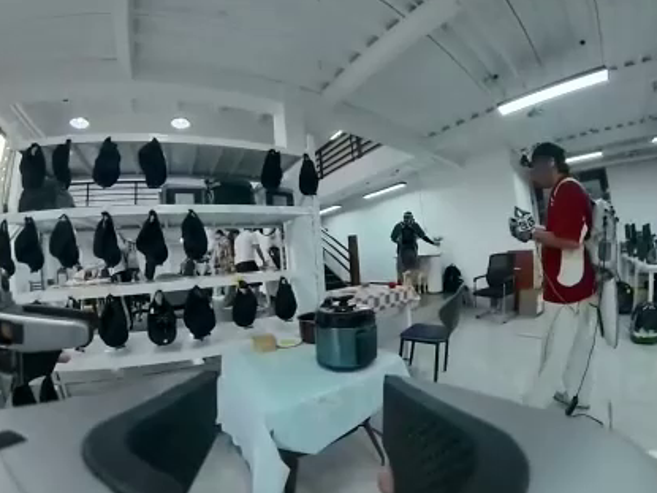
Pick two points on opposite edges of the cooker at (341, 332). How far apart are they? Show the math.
True size ≈ 23.9 cm
Opposite edges: (314, 332), (375, 332)
Size in the image = 375 − 314 = 61 px
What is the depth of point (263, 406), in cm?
66.4
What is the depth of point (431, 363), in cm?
207.9
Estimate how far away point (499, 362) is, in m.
1.79
